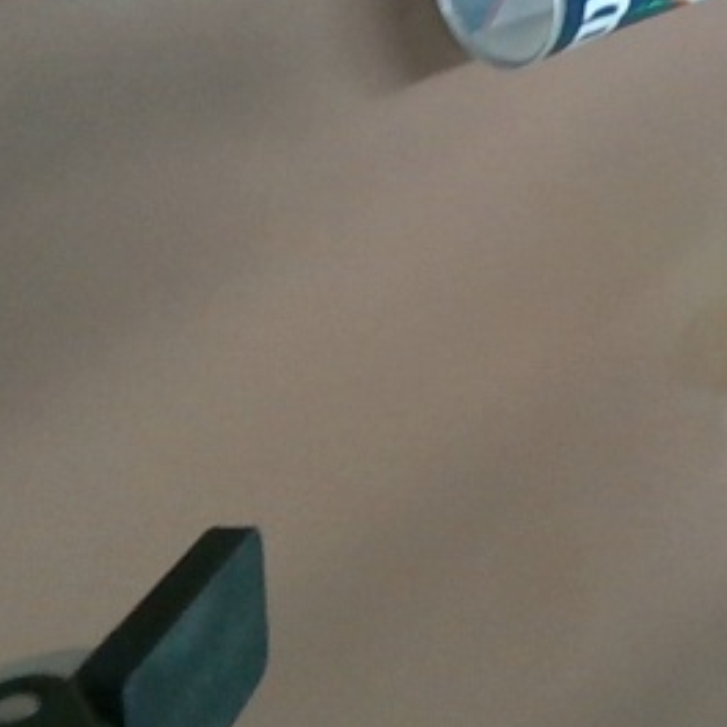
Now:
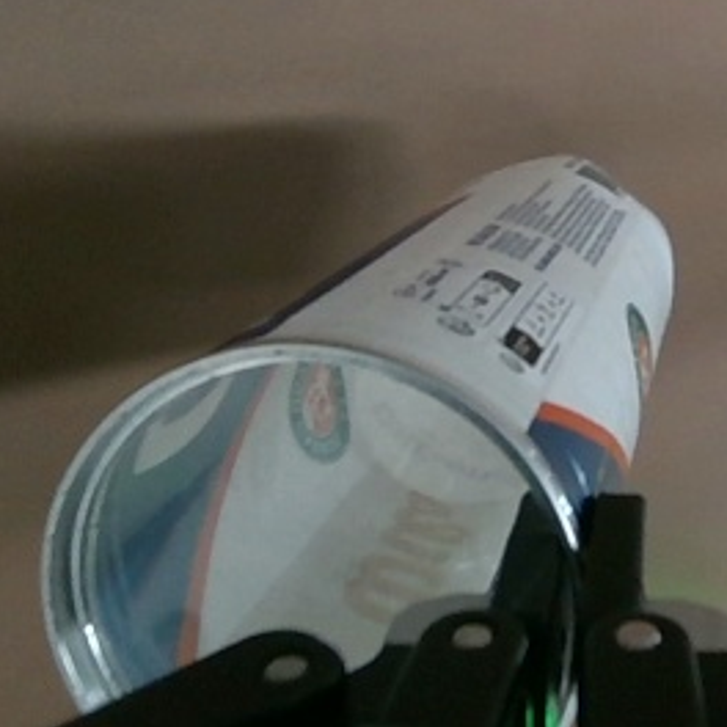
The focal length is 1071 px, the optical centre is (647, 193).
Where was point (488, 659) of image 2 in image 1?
on the gripper
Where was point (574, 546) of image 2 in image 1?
on the gripper
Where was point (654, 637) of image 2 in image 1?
on the gripper
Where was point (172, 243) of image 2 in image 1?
out of view
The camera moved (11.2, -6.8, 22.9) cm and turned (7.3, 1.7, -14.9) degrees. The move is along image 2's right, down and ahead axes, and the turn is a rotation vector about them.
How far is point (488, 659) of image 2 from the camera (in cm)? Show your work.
In image 1: it moves with the camera, so can't triangulate
Depth by eye ≈ 11.6 cm
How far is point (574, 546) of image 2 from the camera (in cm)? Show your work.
In image 1: it moves with the camera, so can't triangulate
Depth by eye ≈ 14.7 cm
